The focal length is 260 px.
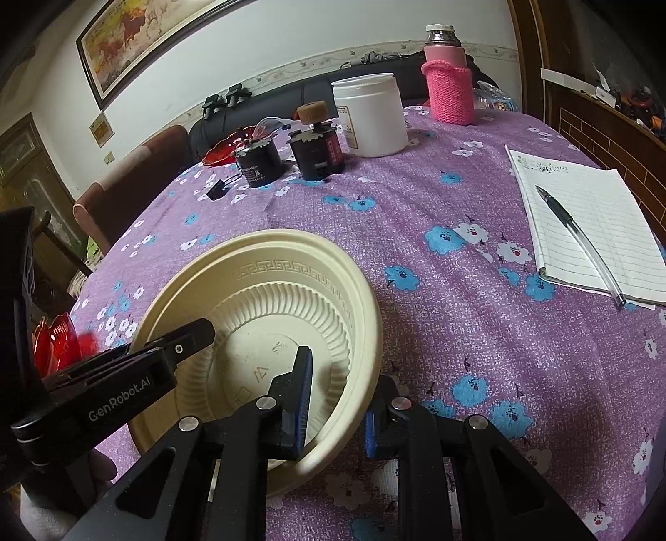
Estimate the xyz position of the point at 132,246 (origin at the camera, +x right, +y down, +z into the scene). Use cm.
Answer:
(-35.4, -7.5, 35.8)

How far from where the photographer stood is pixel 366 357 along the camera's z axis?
0.084m

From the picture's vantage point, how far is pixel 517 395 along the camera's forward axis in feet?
0.314

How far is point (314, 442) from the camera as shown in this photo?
7.0cm

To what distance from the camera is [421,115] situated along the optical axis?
37.8cm

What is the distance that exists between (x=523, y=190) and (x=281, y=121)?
0.322 meters

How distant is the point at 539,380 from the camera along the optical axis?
3.71 inches

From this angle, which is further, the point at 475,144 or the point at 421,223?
the point at 475,144

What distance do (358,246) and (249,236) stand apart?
8.1 cm

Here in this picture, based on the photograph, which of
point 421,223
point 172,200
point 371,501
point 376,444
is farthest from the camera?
point 172,200

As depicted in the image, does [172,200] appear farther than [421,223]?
Yes

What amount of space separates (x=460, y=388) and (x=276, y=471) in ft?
0.310

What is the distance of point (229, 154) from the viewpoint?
526 millimetres

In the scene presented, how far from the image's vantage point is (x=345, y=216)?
0.716 ft

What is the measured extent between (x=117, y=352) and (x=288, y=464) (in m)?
0.156

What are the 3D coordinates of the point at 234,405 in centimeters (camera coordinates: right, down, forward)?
(-5.6, 6.9, 13.2)

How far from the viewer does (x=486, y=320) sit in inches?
4.87

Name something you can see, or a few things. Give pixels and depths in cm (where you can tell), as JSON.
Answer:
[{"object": "bowl", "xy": [266, 291], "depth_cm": 16.4}, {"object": "pen", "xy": [585, 242]}]
